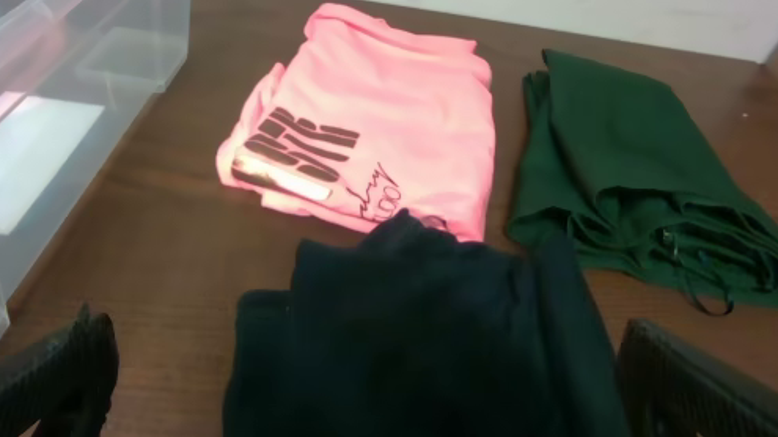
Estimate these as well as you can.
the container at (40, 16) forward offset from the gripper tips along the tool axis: 13.8 cm
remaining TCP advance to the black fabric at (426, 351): 11.3 cm
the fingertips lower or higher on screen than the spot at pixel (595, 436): higher
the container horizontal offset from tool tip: left 13.2 cm
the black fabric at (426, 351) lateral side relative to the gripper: right
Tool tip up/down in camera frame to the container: up
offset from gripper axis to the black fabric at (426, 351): right 2.9 cm, then down 10.7 cm
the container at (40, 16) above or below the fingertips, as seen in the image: above
